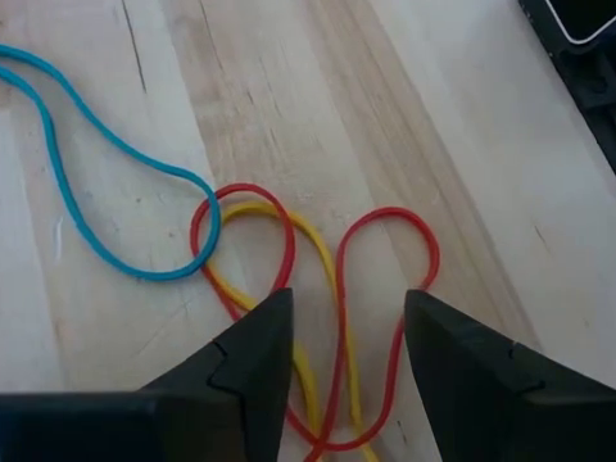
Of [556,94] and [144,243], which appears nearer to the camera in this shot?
[144,243]

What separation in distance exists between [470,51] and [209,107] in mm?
99

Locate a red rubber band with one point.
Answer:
(393, 211)

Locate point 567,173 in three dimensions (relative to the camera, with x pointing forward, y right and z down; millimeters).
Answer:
(146, 92, -20)

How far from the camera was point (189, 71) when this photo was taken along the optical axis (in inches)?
4.93

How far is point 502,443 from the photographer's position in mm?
62

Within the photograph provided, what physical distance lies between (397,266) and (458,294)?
2.1cm

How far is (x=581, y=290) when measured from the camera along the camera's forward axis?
13.2cm

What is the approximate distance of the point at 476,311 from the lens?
12.1 cm

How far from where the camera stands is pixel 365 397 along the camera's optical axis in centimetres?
10.6

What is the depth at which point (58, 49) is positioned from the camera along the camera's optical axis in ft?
0.388

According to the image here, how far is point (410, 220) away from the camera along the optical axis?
0.411ft

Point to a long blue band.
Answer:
[66,116]

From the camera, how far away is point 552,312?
4.98 inches

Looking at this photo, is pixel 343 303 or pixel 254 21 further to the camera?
pixel 254 21

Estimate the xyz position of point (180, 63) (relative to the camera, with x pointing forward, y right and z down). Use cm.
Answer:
(12.5, -3.8, -5.0)

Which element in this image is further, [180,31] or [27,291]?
[180,31]

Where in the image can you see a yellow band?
(320, 240)
